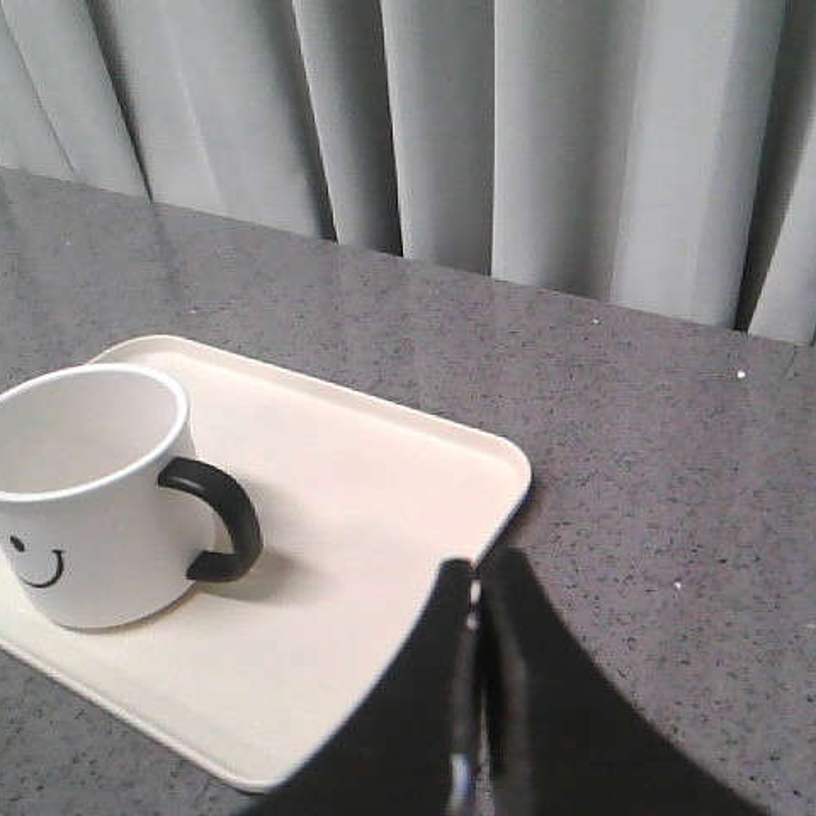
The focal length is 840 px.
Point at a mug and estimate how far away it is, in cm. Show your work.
Pixel: (116, 449)
Edges: (35, 377), (171, 601)
Span in pixels = √((171 - 35)² + (601 - 377)²) = 262 px
True span ≈ 12.0 cm
Distance from the camera = focal length × true span / span in pixels = 840 × 12.0 / 262 = 38.5 cm
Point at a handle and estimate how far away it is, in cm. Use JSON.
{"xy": [184, 475], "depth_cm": 34.8}
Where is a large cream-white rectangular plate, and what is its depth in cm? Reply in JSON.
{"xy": [369, 488], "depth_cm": 45.2}
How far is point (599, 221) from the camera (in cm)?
62.1
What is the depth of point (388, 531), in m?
0.426
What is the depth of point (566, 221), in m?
0.620
